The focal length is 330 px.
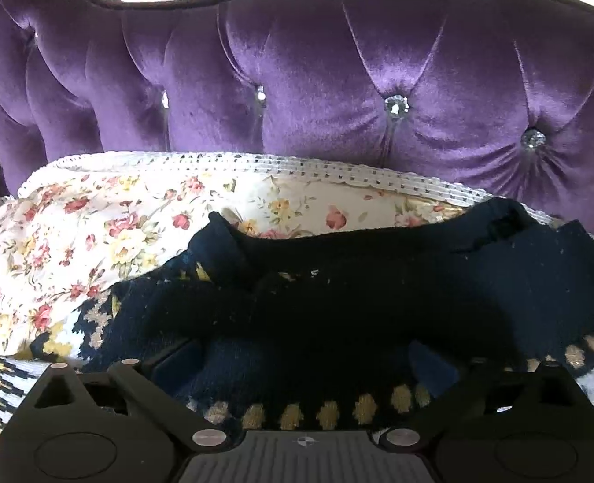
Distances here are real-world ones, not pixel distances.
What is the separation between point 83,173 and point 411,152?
0.928ft

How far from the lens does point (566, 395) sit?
0.194ft

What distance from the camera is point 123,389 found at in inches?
2.97

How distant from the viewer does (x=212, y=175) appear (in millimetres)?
223

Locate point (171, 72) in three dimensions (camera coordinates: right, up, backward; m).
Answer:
(-0.100, 0.137, -0.226)

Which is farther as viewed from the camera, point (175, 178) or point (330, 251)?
point (175, 178)

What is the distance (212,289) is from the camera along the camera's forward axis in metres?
0.16

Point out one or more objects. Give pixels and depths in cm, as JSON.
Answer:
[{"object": "floral cover", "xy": [89, 236], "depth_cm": 21.0}, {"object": "small knit sweater", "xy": [375, 298], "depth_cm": 14.3}]

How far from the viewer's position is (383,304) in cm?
13.9

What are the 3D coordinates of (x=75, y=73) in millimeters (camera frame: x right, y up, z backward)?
(-214, 167, -233)

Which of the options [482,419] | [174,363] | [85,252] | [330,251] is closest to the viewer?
[482,419]

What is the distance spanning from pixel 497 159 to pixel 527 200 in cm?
3.6

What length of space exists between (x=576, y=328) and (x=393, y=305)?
0.10 m

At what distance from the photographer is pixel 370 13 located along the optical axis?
156 mm

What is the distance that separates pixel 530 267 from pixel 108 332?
224 mm

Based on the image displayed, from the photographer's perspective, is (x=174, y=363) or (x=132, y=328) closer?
(x=174, y=363)

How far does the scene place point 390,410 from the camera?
0.11 meters

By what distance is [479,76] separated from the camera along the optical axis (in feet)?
0.49
